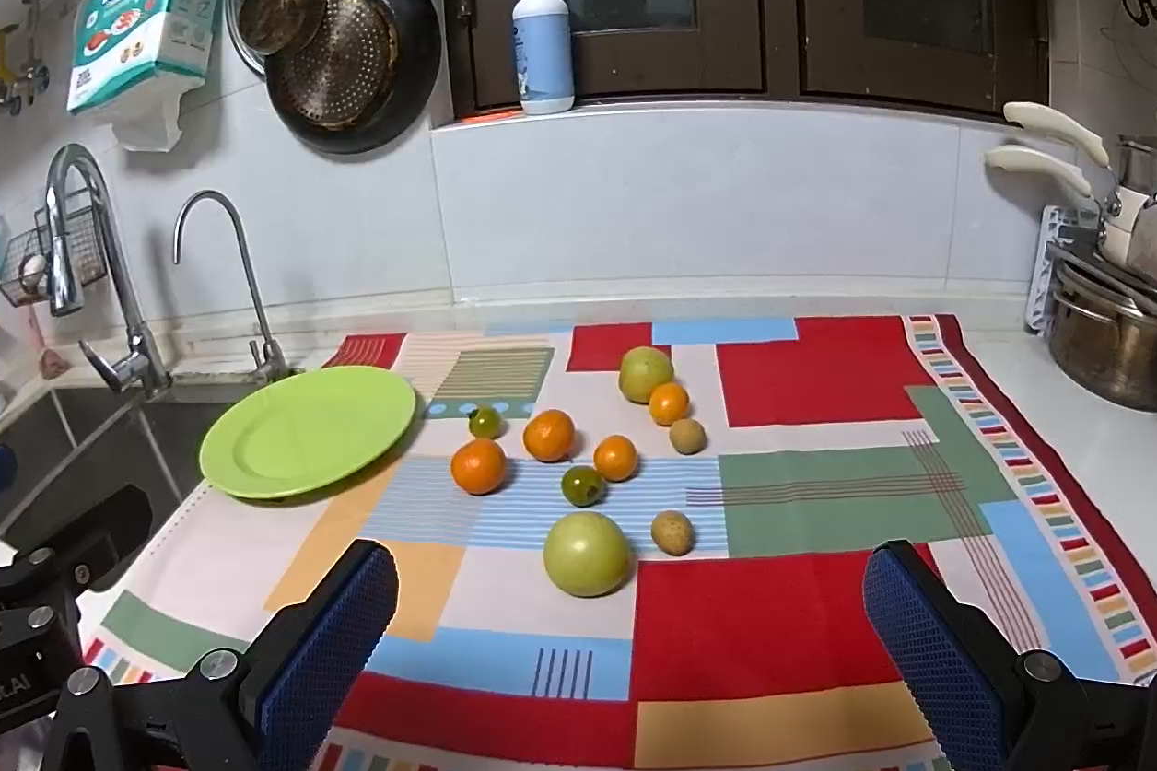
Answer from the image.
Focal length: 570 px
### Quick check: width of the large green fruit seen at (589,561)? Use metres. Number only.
0.049

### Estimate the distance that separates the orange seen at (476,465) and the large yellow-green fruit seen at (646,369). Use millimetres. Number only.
170

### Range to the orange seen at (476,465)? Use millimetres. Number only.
393

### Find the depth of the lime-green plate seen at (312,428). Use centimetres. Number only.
48.3

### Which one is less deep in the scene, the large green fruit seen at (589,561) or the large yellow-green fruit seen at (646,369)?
large green fruit

